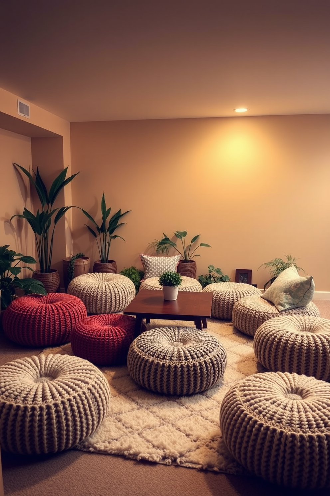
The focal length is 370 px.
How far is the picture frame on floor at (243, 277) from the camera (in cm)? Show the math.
Edge pixels: (234, 276), (252, 276)
Actual size ≈ 21.6 cm
Apparent size = 252 - 234 = 18 px
Depth = focal length · actual size / apparent size = 370 · 21.6 / 18 = 444.0 cm
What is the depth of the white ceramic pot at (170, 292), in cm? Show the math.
Edge pixels: (162, 290), (178, 290)
Actual size ≈ 13.7 cm
Apparent size = 178 - 162 = 16 px
Depth = focal length · actual size / apparent size = 370 · 13.7 / 16 = 316.8 cm
